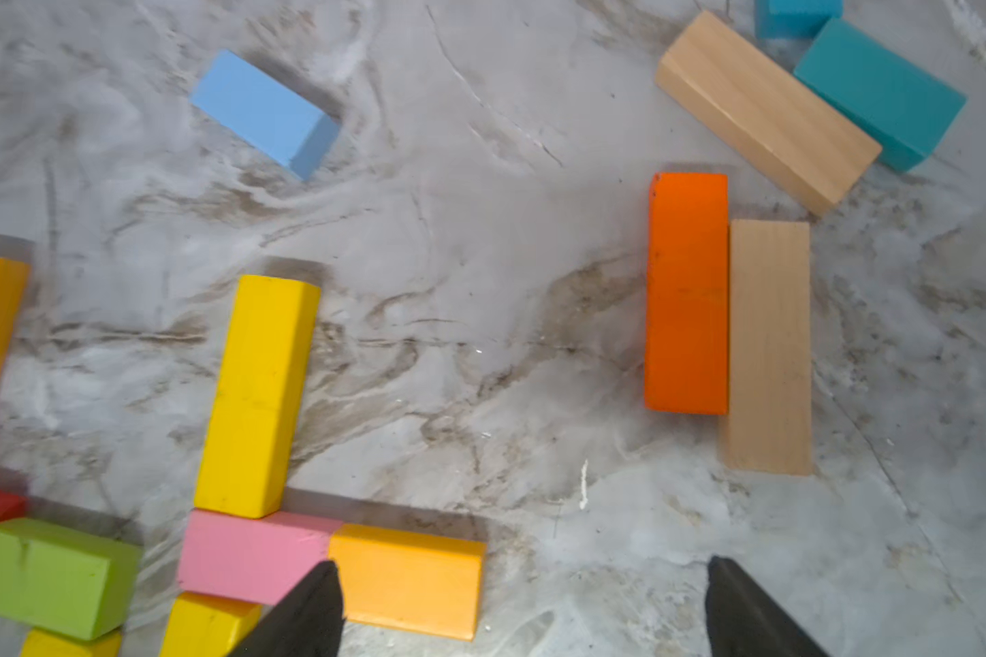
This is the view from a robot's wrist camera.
Q: Find the depth of the orange block. Answer in cm. Just the number.
A: 17.9
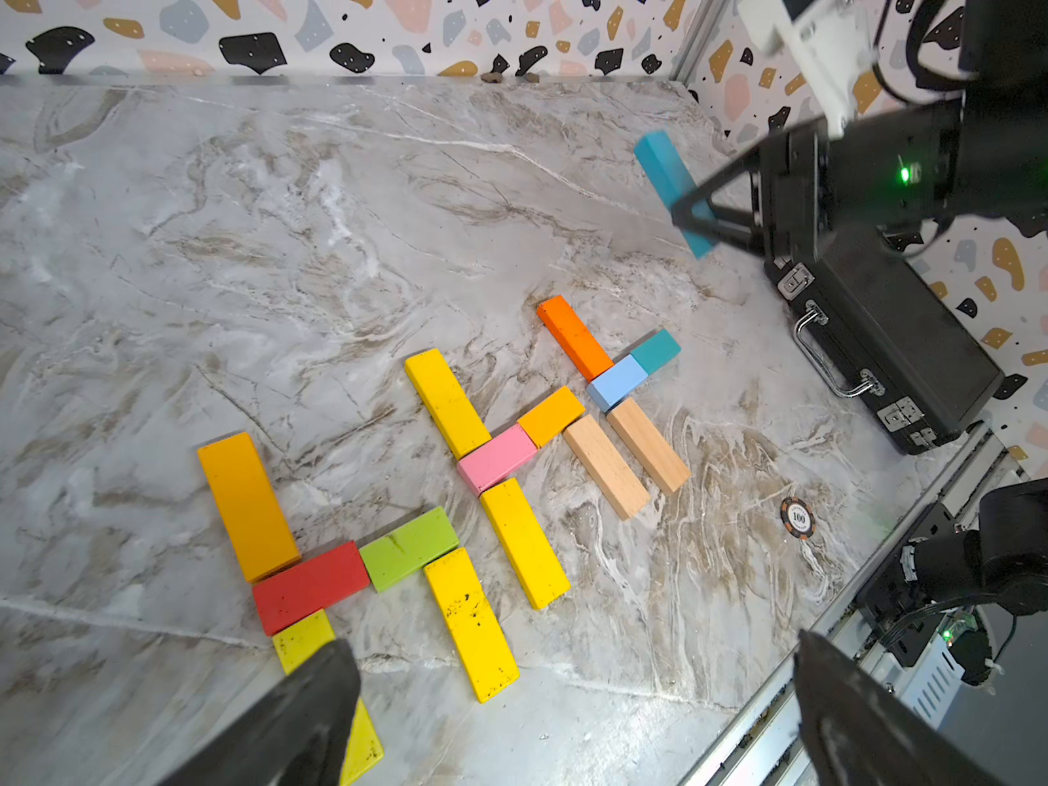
Q: Find the depth of the black case. Answer in cm. Just the number.
A: 52.3
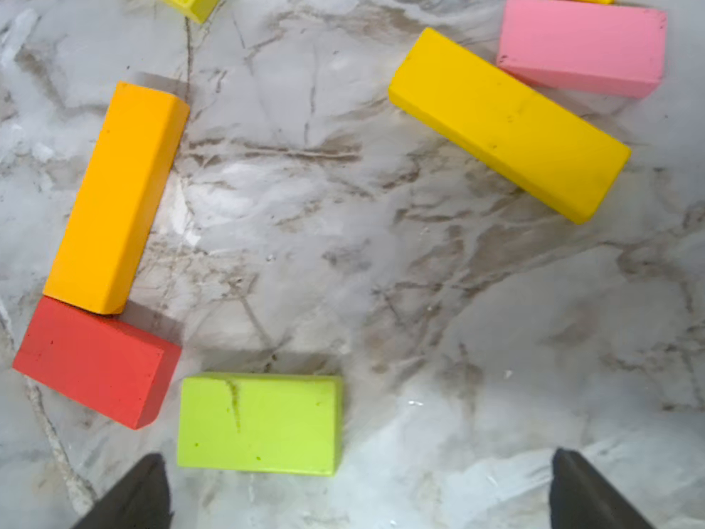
Q: Find the depth of the long amber bar. Answer in cm. Just the number.
A: 20.0
